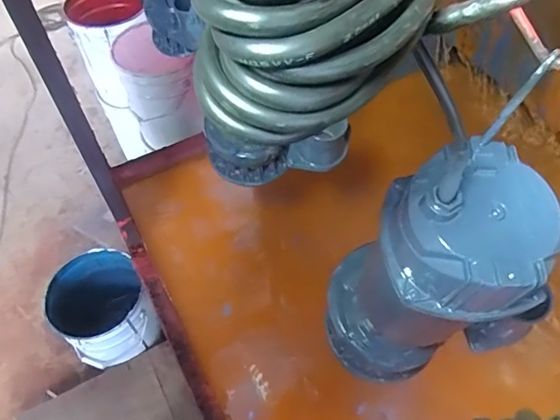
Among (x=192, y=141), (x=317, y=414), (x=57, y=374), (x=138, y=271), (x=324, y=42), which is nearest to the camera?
(x=324, y=42)

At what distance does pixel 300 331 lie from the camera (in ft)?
3.908

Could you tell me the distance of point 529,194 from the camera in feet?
1.156

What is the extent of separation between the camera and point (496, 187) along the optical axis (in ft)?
1.168

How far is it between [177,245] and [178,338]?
1.072 ft

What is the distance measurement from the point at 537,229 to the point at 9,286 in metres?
1.917

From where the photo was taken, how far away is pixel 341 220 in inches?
49.13

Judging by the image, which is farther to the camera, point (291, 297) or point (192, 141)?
point (192, 141)

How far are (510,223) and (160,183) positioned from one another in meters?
1.222

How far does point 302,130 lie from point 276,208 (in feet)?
3.820

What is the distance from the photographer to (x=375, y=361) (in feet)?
1.964

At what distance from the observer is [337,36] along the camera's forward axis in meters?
0.142

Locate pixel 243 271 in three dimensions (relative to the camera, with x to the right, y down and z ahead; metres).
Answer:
(-0.100, 0.166, 1.295)

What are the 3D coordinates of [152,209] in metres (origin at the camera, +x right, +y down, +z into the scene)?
(-0.380, -0.001, 1.431)

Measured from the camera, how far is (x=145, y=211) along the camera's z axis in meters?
1.435

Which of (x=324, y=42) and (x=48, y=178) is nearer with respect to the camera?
(x=324, y=42)

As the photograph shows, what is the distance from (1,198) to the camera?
2.079m

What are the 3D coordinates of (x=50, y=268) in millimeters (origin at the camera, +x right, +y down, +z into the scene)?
(-877, 222, 1840)

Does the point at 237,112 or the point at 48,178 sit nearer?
the point at 237,112

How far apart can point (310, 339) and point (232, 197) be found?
46.0 cm

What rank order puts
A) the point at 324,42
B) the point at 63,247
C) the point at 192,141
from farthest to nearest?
the point at 63,247, the point at 192,141, the point at 324,42

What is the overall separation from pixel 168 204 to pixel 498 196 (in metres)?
1.179

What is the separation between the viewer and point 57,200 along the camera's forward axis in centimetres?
206.9
